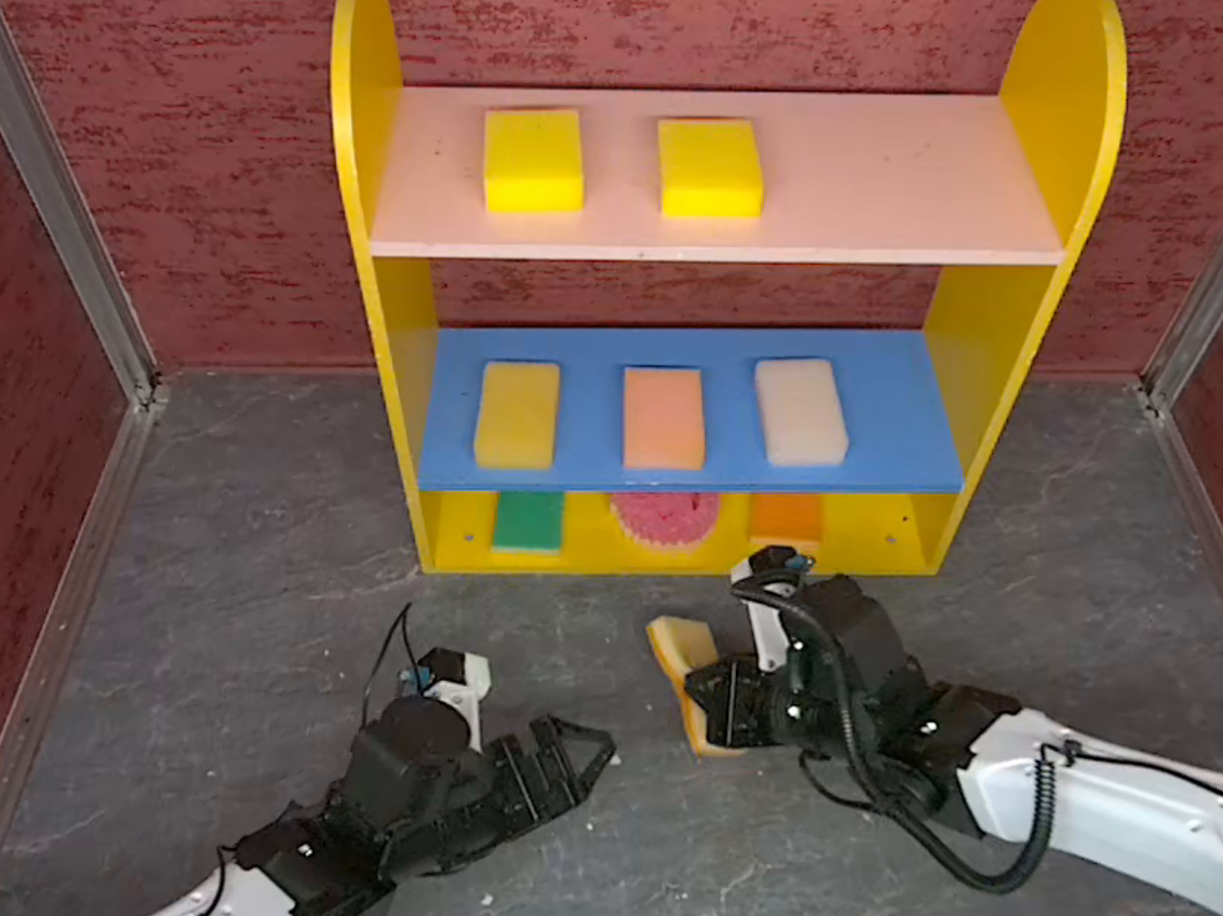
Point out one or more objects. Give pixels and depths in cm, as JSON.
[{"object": "salmon pink sponge", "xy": [664, 407], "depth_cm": 98.3}, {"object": "dark yellow sponge", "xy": [517, 422], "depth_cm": 98.0}, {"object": "pale pink sponge", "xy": [803, 409], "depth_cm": 99.1}, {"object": "green yellow sponge", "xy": [527, 521], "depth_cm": 107.1}, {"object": "smiley face sponge", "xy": [656, 521], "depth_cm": 104.8}]
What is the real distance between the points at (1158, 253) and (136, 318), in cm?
112.6
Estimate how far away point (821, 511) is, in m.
1.105
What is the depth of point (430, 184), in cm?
80.7
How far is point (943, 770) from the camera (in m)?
0.617
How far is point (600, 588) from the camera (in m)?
1.060
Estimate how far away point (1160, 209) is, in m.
1.106
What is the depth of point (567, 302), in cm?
119.1
